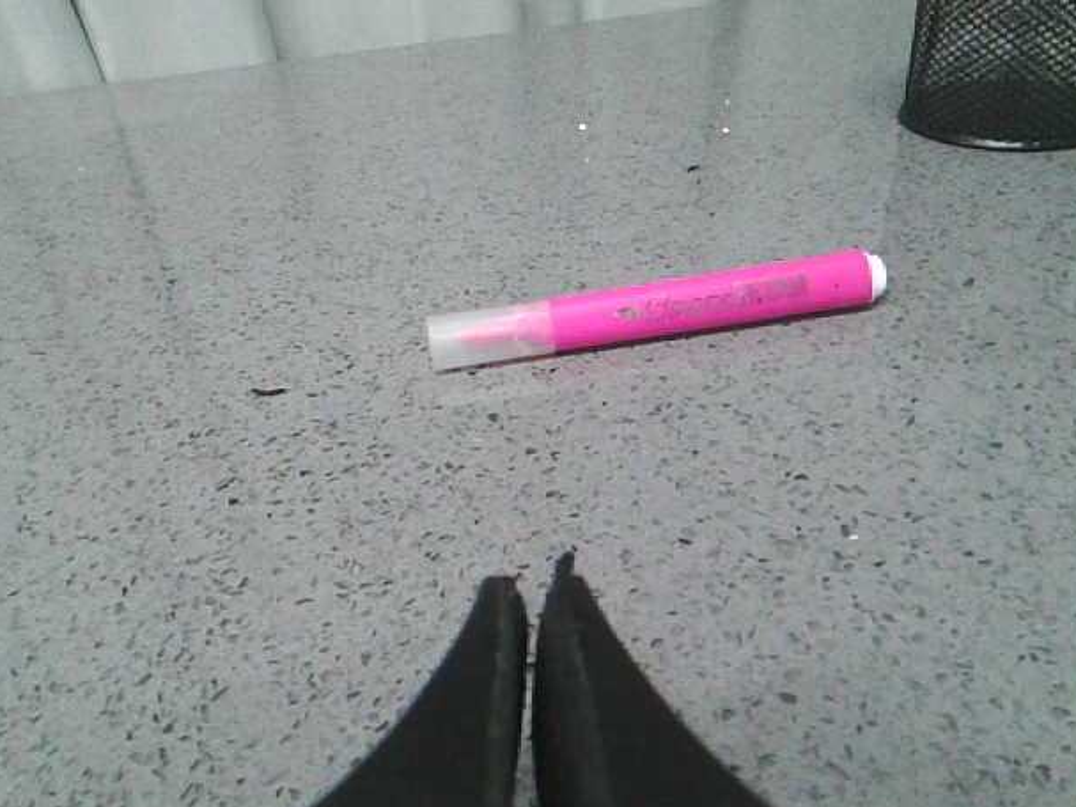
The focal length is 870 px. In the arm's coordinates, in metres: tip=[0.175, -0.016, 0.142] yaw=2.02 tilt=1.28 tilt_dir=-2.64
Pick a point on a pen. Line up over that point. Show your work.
Pen: at (848, 279)
Where the gripper would land: (567, 804)
Offset right in the image: about 0.085 m
Offset up in the image: about 0.143 m
Image right, in the arm's axes = (cos(yaw), sin(yaw)) = (cos(2.02), sin(2.02)) = (-0.434, 0.901)
Image up, in the arm's axes = (-sin(yaw), cos(yaw)) = (-0.901, -0.434)
Move = offset right * image right + offset up * image up = 0.085 * (-0.434, 0.901) + 0.143 * (-0.901, -0.434) = (-0.166, 0.015) m
Target = tip + move = (0.175, -0.016) + (-0.166, 0.015) = (0.009, -0.001) m
Distance to move = sqrt((-0.166)^2 + 0.015^2) = 0.167 m
Lined up before the move (within 0.02 m)? 0.167 >= 0.02, so no
